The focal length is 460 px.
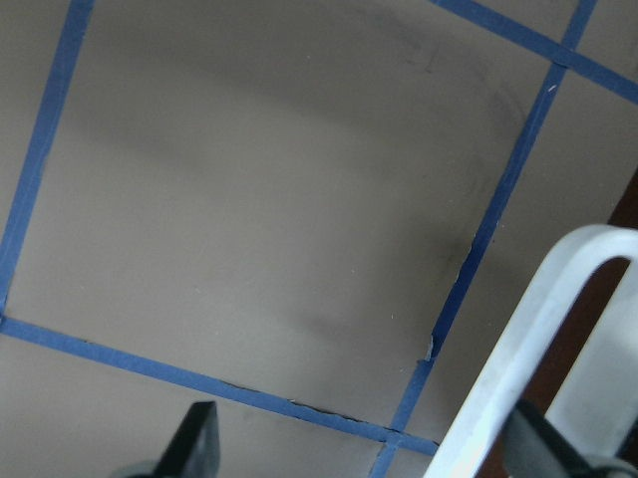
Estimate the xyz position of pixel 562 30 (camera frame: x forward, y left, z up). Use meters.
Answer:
(0.250, -0.130, 0.112)

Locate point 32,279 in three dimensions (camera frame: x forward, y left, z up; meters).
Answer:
(0.241, 0.153, -0.023)

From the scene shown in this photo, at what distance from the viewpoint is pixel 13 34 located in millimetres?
217

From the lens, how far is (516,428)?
13.3 centimetres

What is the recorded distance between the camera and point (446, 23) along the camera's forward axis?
9.51 inches

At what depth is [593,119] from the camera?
263mm

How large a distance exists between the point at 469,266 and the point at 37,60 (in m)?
0.25

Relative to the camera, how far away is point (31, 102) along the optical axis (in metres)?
0.22

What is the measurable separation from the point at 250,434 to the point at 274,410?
0.069 ft

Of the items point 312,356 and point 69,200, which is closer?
point 69,200

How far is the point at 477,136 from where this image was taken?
256 mm

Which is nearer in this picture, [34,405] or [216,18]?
[216,18]

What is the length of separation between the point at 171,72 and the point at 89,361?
162mm

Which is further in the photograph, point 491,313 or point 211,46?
point 491,313

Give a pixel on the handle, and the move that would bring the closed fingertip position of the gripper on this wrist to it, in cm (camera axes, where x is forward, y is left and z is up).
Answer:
(528,350), offset (-3.1, -4.6, 2.8)

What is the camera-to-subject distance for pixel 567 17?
0.817ft

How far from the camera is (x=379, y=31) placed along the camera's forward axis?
0.24 meters

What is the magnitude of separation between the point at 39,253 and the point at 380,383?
203mm
